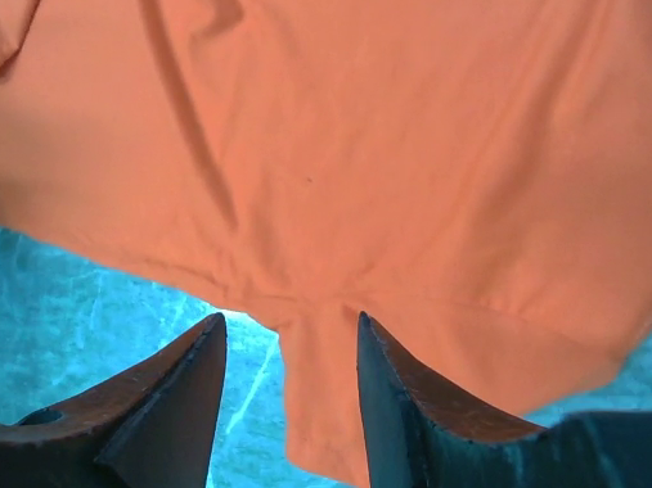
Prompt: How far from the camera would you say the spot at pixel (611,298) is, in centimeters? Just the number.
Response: 25.0

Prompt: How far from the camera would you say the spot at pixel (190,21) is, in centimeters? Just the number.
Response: 34.3

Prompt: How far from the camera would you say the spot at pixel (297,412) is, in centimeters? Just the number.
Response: 30.7

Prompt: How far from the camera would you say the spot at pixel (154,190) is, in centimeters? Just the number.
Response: 36.5

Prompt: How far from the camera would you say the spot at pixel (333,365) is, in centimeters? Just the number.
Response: 31.3

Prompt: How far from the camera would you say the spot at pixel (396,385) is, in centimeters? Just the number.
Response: 9.1

